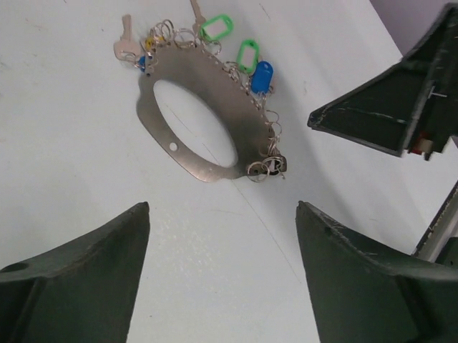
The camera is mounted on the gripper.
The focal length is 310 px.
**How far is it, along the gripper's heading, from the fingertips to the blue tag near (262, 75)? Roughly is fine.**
24 cm

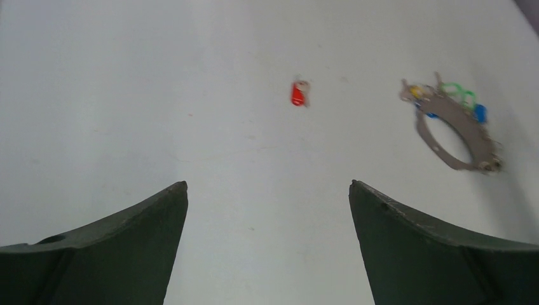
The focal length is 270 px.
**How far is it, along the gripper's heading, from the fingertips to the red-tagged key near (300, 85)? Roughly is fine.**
31 cm

